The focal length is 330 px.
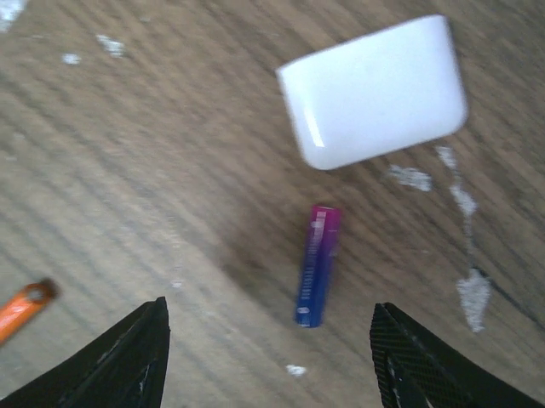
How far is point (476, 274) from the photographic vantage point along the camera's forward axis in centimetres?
11.8

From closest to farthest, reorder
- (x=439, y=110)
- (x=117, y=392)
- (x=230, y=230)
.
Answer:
(x=117, y=392) < (x=439, y=110) < (x=230, y=230)

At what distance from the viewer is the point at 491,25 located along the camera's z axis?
0.353ft

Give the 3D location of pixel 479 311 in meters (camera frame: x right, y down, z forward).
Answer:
(0.076, 0.039, 0.120)

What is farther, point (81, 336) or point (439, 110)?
point (81, 336)

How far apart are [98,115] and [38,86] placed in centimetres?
2.6

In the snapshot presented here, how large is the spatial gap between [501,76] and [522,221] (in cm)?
5.0

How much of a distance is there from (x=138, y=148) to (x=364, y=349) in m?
0.11

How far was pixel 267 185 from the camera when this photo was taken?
121 mm

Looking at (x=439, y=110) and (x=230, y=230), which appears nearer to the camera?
(x=439, y=110)

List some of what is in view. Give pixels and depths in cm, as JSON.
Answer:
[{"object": "purple battery", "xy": [318, 265], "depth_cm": 11.5}]

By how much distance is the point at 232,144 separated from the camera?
0.12 meters

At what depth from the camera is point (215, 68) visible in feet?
0.39

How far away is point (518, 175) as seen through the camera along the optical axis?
0.370 feet

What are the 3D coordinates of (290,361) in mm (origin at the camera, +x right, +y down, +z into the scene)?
(8, 61, 129)

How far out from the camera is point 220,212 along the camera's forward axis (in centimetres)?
12.4

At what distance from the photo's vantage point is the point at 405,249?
0.392 feet

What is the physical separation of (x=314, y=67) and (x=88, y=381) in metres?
0.10
